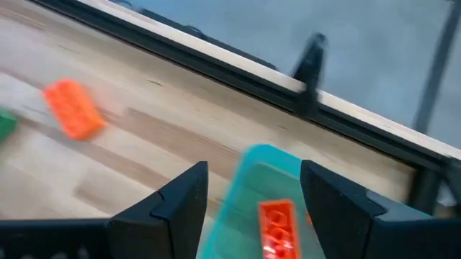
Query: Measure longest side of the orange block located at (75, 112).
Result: It's about 7.0 centimeters long.
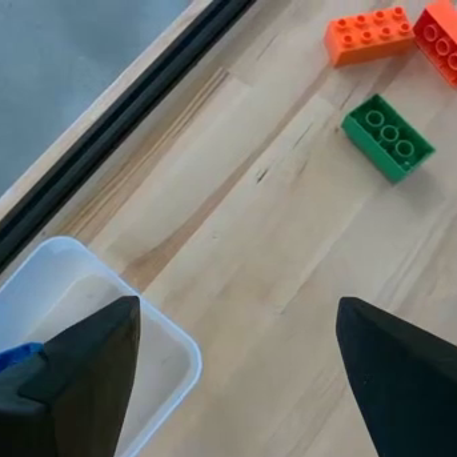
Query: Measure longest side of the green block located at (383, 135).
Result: It's about 6.4 centimeters long.
